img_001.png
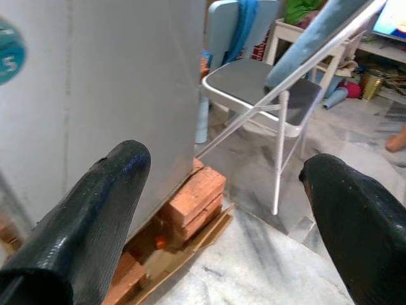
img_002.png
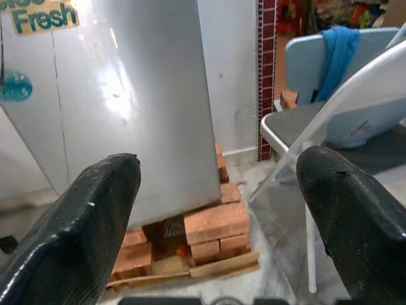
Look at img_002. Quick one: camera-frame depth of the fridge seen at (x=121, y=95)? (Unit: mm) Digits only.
574

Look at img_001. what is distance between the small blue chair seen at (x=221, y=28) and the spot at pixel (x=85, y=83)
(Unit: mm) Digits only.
698

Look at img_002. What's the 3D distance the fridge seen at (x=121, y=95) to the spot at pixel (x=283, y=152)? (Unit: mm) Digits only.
469

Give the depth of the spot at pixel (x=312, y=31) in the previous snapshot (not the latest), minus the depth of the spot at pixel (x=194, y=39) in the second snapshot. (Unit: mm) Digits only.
144

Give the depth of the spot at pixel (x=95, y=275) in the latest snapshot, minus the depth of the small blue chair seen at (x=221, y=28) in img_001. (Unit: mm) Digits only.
-842

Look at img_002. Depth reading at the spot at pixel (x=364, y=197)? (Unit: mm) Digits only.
66

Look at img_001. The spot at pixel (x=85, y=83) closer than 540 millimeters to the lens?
Yes

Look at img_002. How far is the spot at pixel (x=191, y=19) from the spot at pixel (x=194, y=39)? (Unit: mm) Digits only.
41

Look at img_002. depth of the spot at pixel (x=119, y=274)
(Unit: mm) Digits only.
873

